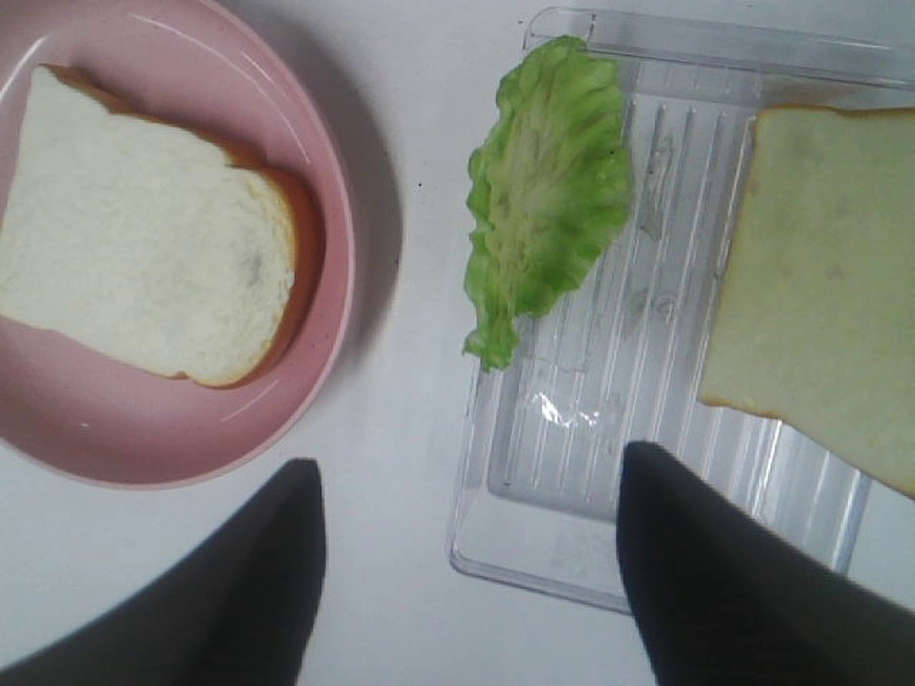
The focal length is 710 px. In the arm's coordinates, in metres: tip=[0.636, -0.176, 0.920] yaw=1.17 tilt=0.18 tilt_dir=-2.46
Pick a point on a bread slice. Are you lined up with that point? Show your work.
Bread slice: at (153, 243)
Going straight down, the gripper lands at: (506, 312)
Gap right in the picture ≈ -0.145 m
Gap up in the picture ≈ 0.010 m
Picture right, in the arm's axes = (cos(yaw), sin(yaw)) = (cos(1.17), sin(1.17)) = (0.390, 0.921)
Picture up, in the arm's axes = (-sin(yaw), cos(yaw)) = (-0.921, 0.390)
Move = gap right * picture right + gap up * picture up = -0.145 * (0.390, 0.921) + 0.010 * (-0.921, 0.390) = (-0.066, -0.130) m
Goal = tip + move = (0.636, -0.176) + (-0.066, -0.130) = (0.570, -0.306) m
Distance to move = sqrt((-0.066)^2 + (-0.130)^2) = 0.146 m
Lined up (within 0.02 m)? 0.146 >= 0.02, so no
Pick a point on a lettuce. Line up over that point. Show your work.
Lettuce: at (551, 175)
Going straight down, the gripper lands at: (506, 312)
Gap right in the picture ≈ 0.012 m
Gap up in the picture ≈ 0.041 m
Picture right, in the arm's axes = (cos(yaw), sin(yaw)) = (cos(1.17), sin(1.17)) = (0.390, 0.921)
Picture up, in the arm's axes = (-sin(yaw), cos(yaw)) = (-0.921, 0.390)
Move = gap right * picture right + gap up * picture up = 0.012 * (0.390, 0.921) + 0.041 * (-0.921, 0.390) = (-0.033, 0.027) m
Goal = tip + move = (0.636, -0.176) + (-0.033, 0.027) = (0.603, -0.149) m
Distance to move = sqrt((-0.033)^2 + 0.027^2) = 0.043 m
Lined up to begin with (within 0.02 m)? 0.043 >= 0.02, so no
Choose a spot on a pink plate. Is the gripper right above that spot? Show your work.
Pink plate: at (109, 422)
Going straight down, the gripper lands at: (506, 312)
Gap right in the picture ≈ -0.179 m
Gap up in the picture ≈ -0.074 m
Picture right, in the arm's axes = (cos(yaw), sin(yaw)) = (cos(1.17), sin(1.17)) = (0.390, 0.921)
Picture up, in the arm's axes = (-sin(yaw), cos(yaw)) = (-0.921, 0.390)
Move = gap right * picture right + gap up * picture up = -0.179 * (0.390, 0.921) + (-0.074) * (-0.921, 0.390) = (-0.002, -0.194) m
Goal = tip + move = (0.636, -0.176) + (-0.002, -0.194) = (0.634, -0.370) m
Distance to move = sqrt((-0.002)^2 + (-0.194)^2) = 0.194 m
Lined up (within 0.02 m)? 0.194 >= 0.02, so no
